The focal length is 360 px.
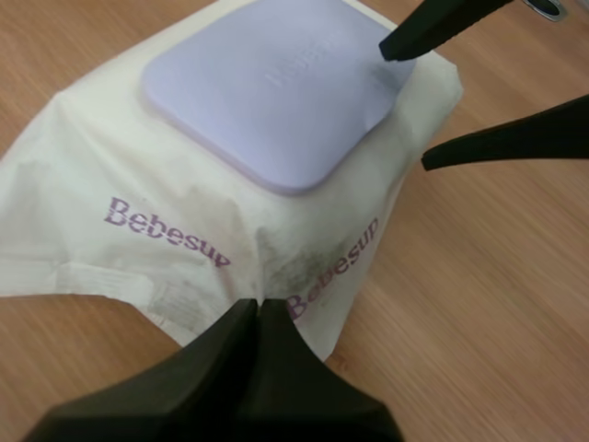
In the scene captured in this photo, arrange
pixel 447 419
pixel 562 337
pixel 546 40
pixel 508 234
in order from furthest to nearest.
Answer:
1. pixel 546 40
2. pixel 508 234
3. pixel 562 337
4. pixel 447 419

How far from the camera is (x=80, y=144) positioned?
0.118 meters

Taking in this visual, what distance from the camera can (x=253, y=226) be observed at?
111mm

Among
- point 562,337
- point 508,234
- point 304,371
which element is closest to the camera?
point 304,371

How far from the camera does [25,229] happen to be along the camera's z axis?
0.413 ft

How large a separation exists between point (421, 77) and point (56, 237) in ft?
0.527

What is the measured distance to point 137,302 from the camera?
136 millimetres

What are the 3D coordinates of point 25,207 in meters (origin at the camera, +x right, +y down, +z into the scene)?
(-0.096, -0.004, 0.124)

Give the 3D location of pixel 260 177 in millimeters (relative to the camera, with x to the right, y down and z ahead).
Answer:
(-12, -13, 110)

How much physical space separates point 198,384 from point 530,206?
26.0 cm

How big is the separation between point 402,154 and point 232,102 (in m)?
0.068

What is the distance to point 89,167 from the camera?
119mm

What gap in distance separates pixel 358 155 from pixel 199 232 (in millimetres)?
62

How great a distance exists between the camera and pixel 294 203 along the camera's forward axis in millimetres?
114

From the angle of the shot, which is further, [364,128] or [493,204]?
[493,204]

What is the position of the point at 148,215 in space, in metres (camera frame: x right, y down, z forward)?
(-0.051, -0.002, 0.120)

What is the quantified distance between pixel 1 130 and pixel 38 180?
8.1cm

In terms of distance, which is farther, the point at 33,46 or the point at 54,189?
the point at 33,46

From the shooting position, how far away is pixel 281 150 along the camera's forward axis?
114mm

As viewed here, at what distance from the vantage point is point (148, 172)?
0.115 m

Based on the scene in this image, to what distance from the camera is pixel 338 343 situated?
16.6cm

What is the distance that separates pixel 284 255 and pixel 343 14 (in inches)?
4.34
